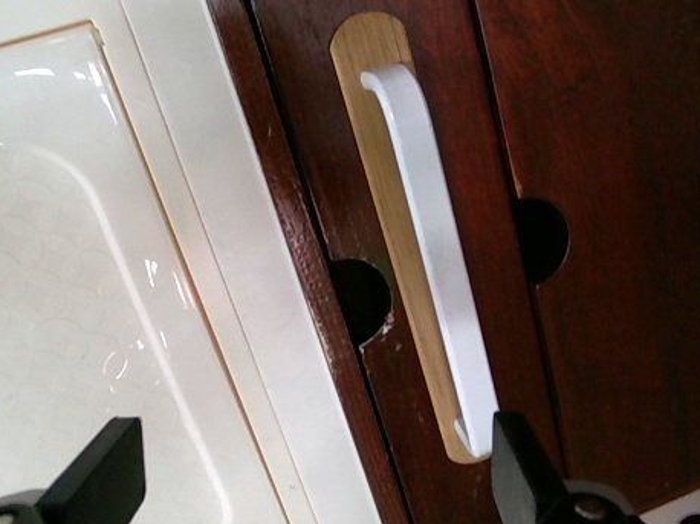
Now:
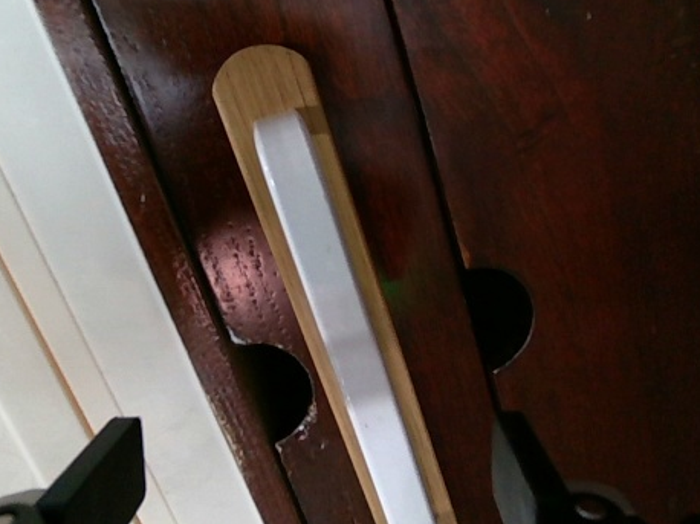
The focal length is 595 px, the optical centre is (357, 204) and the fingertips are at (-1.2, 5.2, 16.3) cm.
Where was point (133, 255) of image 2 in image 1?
[257, 179]
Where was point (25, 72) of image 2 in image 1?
[185, 27]
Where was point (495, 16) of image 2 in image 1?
out of view
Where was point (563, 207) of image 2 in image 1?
[594, 150]
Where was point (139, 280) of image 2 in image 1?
[260, 200]
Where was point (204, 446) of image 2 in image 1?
[301, 346]
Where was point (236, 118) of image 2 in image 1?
[347, 69]
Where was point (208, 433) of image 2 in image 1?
[306, 334]
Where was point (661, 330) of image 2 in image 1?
[667, 256]
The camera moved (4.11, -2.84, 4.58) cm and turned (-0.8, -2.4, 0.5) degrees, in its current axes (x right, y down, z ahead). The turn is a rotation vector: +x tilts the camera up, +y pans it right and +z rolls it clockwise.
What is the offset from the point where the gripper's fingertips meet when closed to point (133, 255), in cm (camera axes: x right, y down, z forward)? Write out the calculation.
Same point in image 1: (257, 179)
Lens distortion: small
With the camera's turn undone = (257, 179) rotated by (0.8, 2.4, -0.5) degrees = (282, 172)
Parallax in x = 282 − 133 = 149 px
Pixels from centre = 282 − 357 = -75 px
Depth = (focal length × move right − pixels from centre × move ahead) ÷ parallax = (595 × 4.11 − (-75) × 4.58) ÷ 149 = (2445.45 − (-343.5)) ÷ 149 = 2788.95 ÷ 149 = 18.7 cm
Right of the camera = (x − centre x) × depth ÷ focal length = (133 − 357) × 18.7 ÷ 595 = -7.0 cm
Down from the camera = (y − centre y) × depth ÷ focal length = (255 − 204) × 18.7 ÷ 595 = 1.6 cm
From the fingertips = (right, down, depth) − fingertips = (-7.0, 1.6, 18.7) − (-1.2, 5.2, 16.3) = (-5.8, -3.6, 2.4) cm
Would closing now pinch that exact spot? no
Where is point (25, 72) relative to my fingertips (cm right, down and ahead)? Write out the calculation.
Same point in image 1: (185, 27)
Lens distortion: small
With the camera's turn undone = (185, 27) rotated by (0.8, 2.4, -0.5) degrees = (209, 21)
Parallax in x = 209 − 25 = 184 px
Pixels from centre = 209 − 357 = -148 px
Depth = (focal length × move right − pixels from centre × move ahead) ÷ parallax = (595 × 4.11 − (-148) × 4.58) ÷ 184 = (2445.45 − (-677.84)) ÷ 184 = 3123.29 ÷ 184 = 17.0 cm
Right of the camera = (x − centre x) × depth ÷ focal length = (25 − 357) × 17.0 ÷ 595 = -9.5 cm
Down from the camera = (y − centre y) × depth ÷ focal length = (72 − 204) × 17.0 ÷ 595 = -3.8 cm
From the fingertips = (right, down, depth) − fingertips = (-9.5, -3.8, 17.0) − (-1.2, 5.2, 16.3) = (-8.3, -9.0, 0.7) cm
Would closing now pinch that exact spot? no
